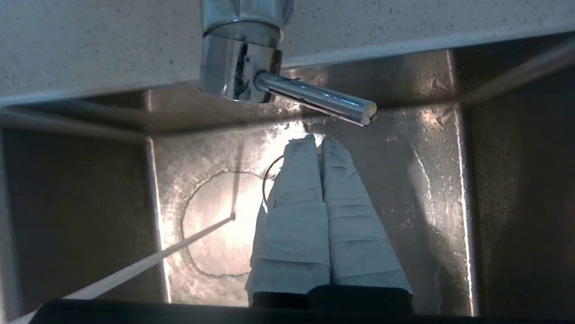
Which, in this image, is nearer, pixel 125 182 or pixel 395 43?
pixel 395 43

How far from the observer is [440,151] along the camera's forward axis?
40.7 centimetres

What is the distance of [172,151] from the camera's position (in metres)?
0.450

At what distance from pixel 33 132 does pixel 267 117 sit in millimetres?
262

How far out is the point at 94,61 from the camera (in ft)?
0.730

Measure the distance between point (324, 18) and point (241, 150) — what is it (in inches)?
10.47

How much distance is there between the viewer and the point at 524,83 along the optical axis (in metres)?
0.274

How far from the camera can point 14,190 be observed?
25.3 cm

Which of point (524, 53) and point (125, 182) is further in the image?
point (125, 182)

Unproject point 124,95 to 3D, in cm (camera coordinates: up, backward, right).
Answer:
(5.6, -24.0, -13.8)

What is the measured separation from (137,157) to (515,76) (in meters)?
0.469

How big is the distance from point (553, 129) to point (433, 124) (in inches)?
6.22

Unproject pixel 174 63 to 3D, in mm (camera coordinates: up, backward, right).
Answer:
(75, -217, -86)

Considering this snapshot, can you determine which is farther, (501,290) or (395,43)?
(501,290)

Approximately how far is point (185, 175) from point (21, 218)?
21.3 cm

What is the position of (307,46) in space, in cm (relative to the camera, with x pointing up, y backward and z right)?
(8.5, -21.1, 1.4)

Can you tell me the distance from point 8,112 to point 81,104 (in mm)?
57

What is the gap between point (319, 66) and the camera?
22.1 cm

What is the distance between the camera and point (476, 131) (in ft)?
1.211

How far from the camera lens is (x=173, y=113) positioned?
32.1 cm

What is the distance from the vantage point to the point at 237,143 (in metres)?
0.440
